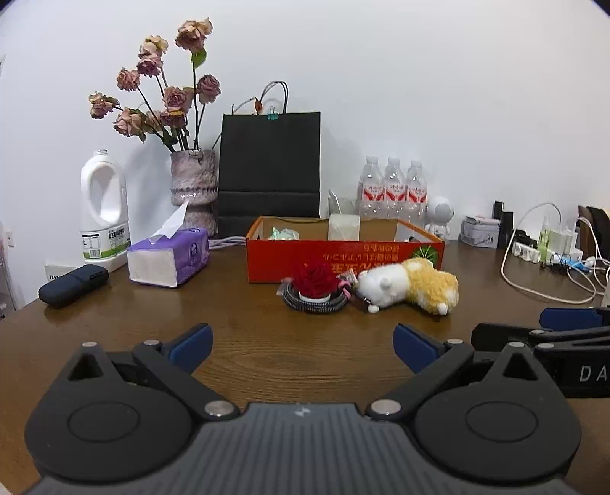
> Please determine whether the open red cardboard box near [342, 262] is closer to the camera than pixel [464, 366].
No.
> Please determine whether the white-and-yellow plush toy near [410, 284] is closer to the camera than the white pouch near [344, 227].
Yes.
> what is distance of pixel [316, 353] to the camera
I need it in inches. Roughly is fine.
Its depth is about 11 in.
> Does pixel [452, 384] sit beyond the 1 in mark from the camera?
Yes.
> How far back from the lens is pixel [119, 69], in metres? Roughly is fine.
0.68 m or so.
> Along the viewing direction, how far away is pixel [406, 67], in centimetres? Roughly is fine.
Somewhere near 65 cm.
